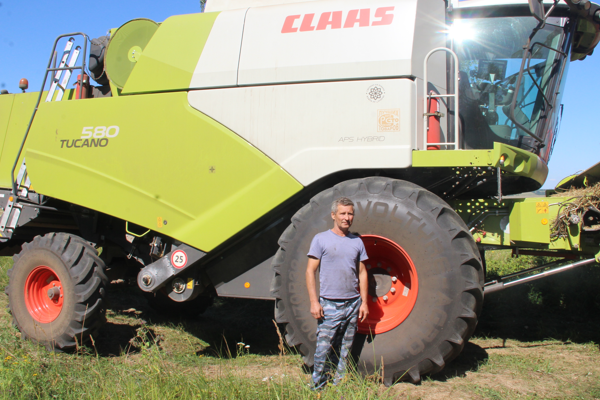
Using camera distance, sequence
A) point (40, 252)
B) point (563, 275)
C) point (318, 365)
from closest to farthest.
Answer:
point (318, 365), point (40, 252), point (563, 275)

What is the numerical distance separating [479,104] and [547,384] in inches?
92.7

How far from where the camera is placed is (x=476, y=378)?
12.2 feet

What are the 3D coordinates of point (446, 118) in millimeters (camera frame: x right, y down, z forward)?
(1251, -691, 4041)

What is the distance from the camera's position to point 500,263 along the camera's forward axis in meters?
8.59

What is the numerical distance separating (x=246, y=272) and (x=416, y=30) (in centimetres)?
248

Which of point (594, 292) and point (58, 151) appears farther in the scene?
point (594, 292)

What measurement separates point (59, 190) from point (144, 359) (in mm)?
1923

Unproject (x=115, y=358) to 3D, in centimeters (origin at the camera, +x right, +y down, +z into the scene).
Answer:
(-176, 152, 459)

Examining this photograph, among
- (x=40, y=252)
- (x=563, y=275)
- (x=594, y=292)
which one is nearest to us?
(x=40, y=252)

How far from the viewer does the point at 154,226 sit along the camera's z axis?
442 cm

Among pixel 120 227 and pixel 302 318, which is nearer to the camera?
pixel 302 318

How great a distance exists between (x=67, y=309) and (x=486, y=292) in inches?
150

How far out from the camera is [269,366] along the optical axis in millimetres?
4254

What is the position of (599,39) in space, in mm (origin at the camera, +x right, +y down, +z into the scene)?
(2928, -1569, 4606)

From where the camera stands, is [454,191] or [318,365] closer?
[318,365]

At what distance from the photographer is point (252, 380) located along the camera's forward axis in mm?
3635

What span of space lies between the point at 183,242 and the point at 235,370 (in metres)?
1.20

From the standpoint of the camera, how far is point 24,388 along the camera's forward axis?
10.6ft

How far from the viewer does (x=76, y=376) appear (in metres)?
3.72

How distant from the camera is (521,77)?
3949mm

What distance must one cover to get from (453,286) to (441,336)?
0.37 meters

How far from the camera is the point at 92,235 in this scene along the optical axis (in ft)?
17.0
